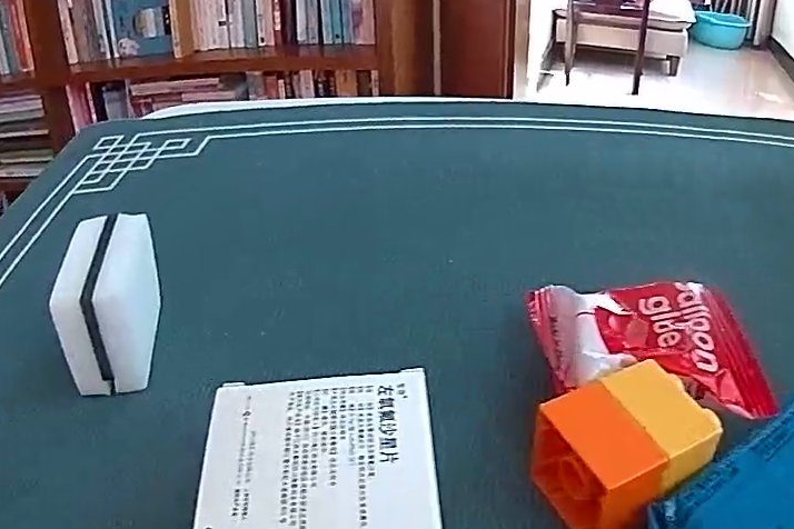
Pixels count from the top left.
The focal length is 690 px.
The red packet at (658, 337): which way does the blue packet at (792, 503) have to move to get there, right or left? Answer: Left.
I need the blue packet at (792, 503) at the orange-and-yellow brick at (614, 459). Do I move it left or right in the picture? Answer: Left.
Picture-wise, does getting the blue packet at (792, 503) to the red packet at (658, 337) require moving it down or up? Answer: Up.
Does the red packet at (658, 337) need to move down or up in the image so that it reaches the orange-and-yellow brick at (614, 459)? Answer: Down.
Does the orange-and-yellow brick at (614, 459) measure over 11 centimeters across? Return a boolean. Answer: False
